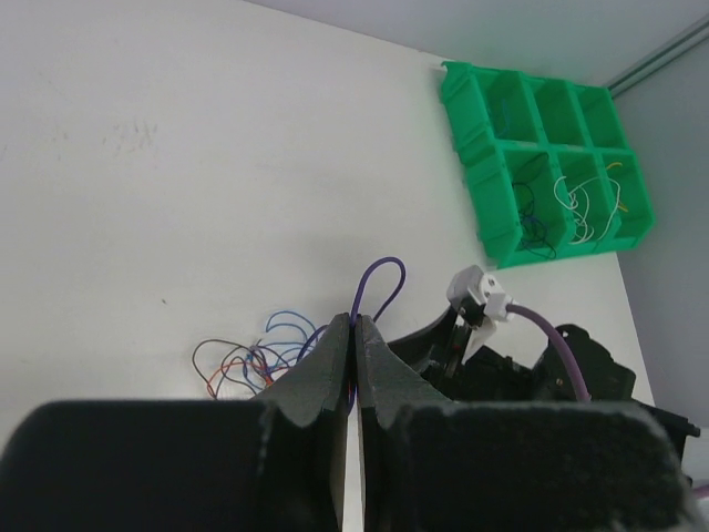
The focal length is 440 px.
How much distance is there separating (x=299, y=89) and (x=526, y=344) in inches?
19.93

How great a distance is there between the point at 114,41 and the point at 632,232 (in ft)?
2.87

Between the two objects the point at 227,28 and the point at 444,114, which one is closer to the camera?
the point at 227,28

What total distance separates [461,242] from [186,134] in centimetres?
40.9

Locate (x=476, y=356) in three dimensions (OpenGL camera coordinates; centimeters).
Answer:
(11.2, -7.7, -40.4)

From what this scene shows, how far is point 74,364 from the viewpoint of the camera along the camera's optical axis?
40.8 cm

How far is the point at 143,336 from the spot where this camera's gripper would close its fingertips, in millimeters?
365

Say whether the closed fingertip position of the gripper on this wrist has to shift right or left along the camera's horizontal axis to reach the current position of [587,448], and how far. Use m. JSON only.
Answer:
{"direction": "right", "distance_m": 0.018}

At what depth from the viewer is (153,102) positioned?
506 millimetres

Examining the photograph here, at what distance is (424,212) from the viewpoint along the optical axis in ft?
2.12

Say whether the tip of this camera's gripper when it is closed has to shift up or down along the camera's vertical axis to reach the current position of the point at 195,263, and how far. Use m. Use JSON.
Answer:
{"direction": "up", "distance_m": 0.028}

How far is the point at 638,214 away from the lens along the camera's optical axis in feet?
2.60

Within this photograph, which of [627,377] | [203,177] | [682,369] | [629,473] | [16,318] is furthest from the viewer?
[682,369]

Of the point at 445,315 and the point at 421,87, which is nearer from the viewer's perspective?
the point at 445,315

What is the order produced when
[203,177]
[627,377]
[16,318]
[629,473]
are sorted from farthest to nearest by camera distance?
[203,177]
[16,318]
[627,377]
[629,473]

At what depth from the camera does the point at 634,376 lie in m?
0.33

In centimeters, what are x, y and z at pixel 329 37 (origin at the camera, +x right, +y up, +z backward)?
(-4.1, 35.5, -65.0)

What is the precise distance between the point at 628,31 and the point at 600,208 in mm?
313

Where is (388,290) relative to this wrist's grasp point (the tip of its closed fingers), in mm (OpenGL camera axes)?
(44, -7, -435)

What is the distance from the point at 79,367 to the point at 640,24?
961 mm

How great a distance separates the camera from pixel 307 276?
1.763ft

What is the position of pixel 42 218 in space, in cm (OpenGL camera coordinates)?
(-31.2, 5.4, -42.6)

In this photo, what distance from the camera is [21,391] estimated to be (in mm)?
385

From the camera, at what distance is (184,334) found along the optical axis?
458 mm

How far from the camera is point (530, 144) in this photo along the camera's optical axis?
67.0cm

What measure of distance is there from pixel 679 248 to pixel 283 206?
72.4 centimetres

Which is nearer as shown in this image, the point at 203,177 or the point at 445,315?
the point at 445,315
